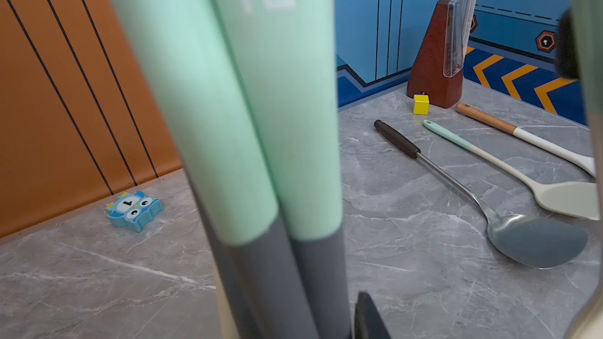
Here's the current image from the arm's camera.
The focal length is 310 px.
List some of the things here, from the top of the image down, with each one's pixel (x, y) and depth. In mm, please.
1. yellow cube: [421, 101]; 654 mm
2. white spatula: [579, 199]; 448 mm
3. blue cartoon toy: [134, 211]; 445 mm

